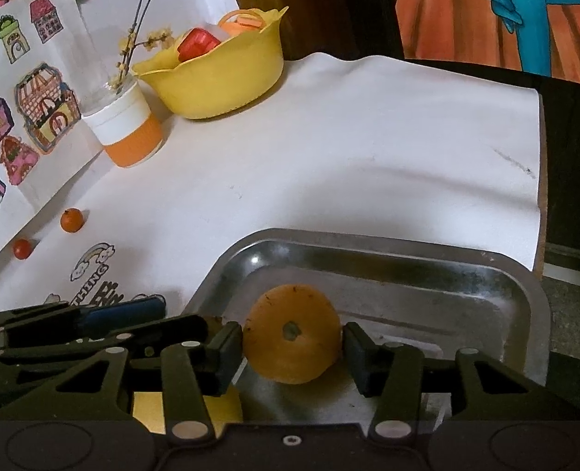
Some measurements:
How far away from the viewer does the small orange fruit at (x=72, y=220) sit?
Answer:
33.8 centimetres
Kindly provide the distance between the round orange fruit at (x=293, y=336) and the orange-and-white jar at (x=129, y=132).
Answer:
35.4 centimetres
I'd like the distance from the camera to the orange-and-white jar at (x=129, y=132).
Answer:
37.3 centimetres
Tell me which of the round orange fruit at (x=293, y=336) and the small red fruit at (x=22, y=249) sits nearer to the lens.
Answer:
the round orange fruit
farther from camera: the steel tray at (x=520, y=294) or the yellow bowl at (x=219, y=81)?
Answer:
the yellow bowl
